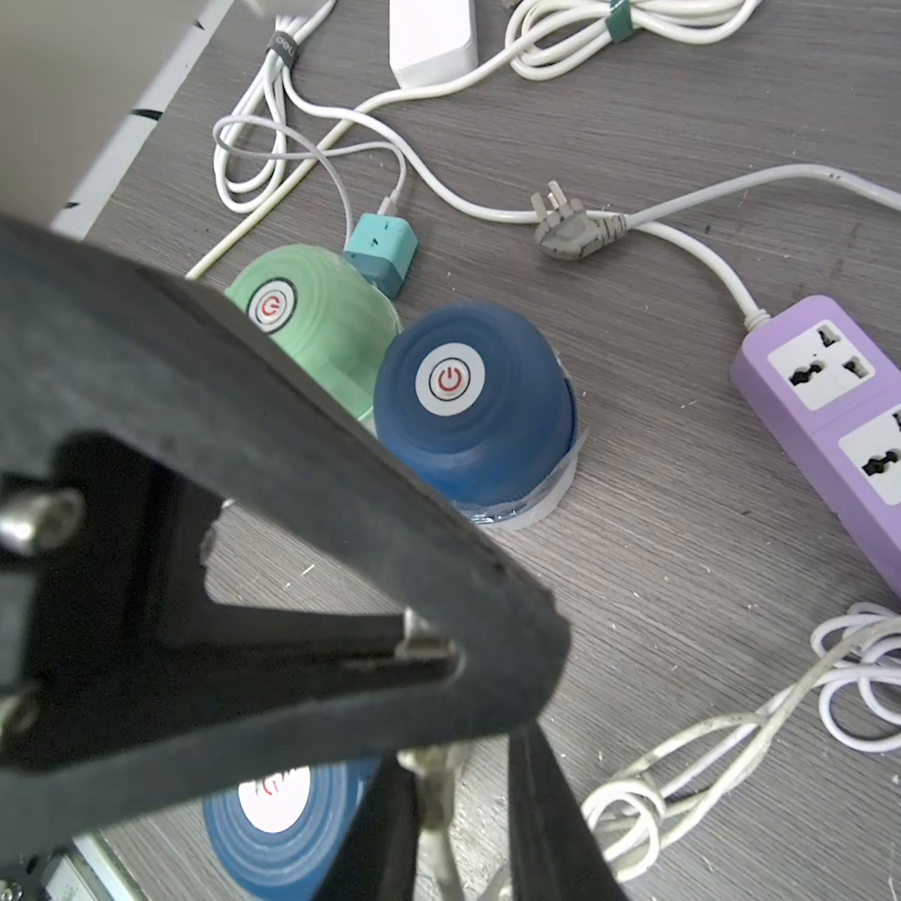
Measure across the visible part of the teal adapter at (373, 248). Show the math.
Physical size ≈ 4.6 cm
Edge pixels: (349, 238), (409, 264)
Size in the image = √((409 - 349)² + (264 - 238)²) = 65 px
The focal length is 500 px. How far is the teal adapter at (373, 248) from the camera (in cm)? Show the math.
Distance from the camera = focal length × physical size / size in the image = 500 × 4.6 / 65 = 35.4 cm
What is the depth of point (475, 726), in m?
0.070
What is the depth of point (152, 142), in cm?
50.5
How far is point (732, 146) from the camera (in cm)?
31.9
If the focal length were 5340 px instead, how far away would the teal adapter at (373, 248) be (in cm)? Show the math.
Distance from the camera = focal length × physical size / size in the image = 5340 × 4.6 / 65 = 377.9 cm
